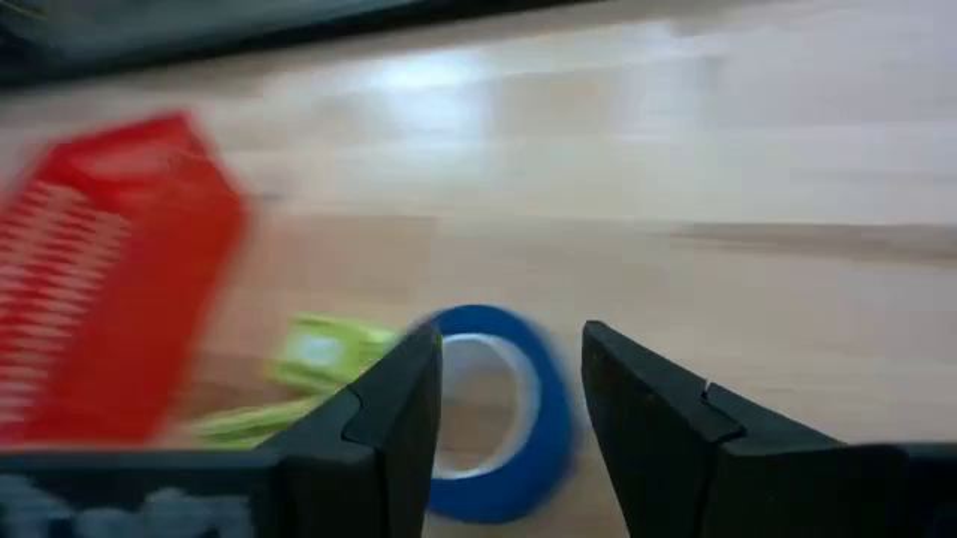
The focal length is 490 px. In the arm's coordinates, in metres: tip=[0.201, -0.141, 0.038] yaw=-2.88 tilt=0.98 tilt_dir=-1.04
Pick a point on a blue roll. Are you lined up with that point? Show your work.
Blue roll: at (486, 411)
Where the gripper would land if lowered vertically: (568, 407)
Error right in the image ≈ -0.027 m
Error up in the image ≈ 0.002 m
Image right, in the arm's axes = (cos(yaw), sin(yaw)) = (cos(-2.88), sin(-2.88)) = (-0.966, -0.259)
Image up, in the arm's axes = (-sin(yaw), cos(yaw)) = (0.259, -0.966)
Move = error right × image right + error up × image up = -0.027 × (-0.966, -0.259) + 0.002 × (0.259, -0.966) = (0.027, 0.005) m
New position = tip + move = (0.201, -0.141) + (0.027, 0.005) = (0.228, -0.136) m
Distance to move = √(0.027² + 0.005²) = 0.027 m
Lined up (within 0.02 m)? 0.027 ≥ 0.02, so no
